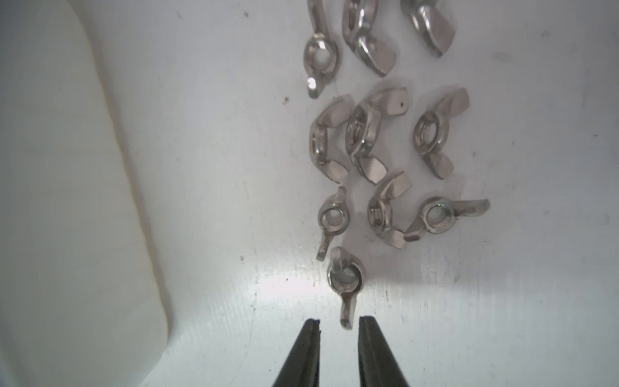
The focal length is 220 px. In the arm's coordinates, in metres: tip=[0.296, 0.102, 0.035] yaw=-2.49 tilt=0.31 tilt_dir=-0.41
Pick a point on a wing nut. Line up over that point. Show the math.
Wing nut: pixel (345, 279)
Going straight down, the gripper lands at: (331, 292)
Error right in the image ≈ 0.007 m
Error up in the image ≈ 0.008 m
Image right, in the arm's axes = (cos(yaw), sin(yaw)) = (cos(-2.49), sin(-2.49)) = (-0.795, -0.606)
Image up, in the arm's axes = (-sin(yaw), cos(yaw)) = (0.606, -0.795)
Move = error right * image right + error up * image up = 0.007 * (-0.795, -0.606) + 0.008 * (0.606, -0.795) = (-0.001, -0.011) m
New position = tip + move = (0.296, 0.102) + (-0.001, -0.011) = (0.295, 0.091) m
Distance to move = sqrt((-0.001)^2 + (-0.011)^2) = 0.011 m
Lined up before the move (within 0.02 m)? 0.011 < 0.02, so yes
